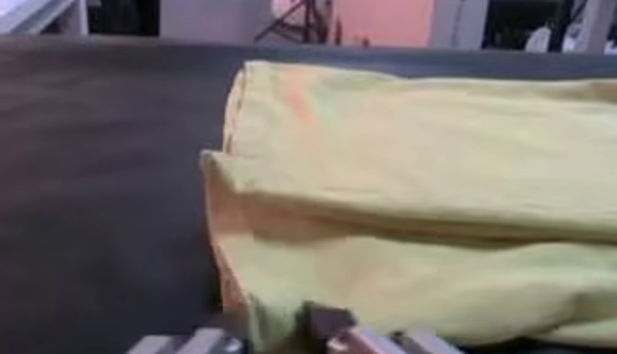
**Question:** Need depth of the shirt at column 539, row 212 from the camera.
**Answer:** 297 mm

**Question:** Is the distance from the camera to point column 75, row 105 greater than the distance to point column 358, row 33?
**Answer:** No

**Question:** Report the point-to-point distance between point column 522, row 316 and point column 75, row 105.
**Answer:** 309 mm

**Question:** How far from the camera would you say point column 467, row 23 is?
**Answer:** 1246 mm

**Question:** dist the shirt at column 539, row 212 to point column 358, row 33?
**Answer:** 1426 mm

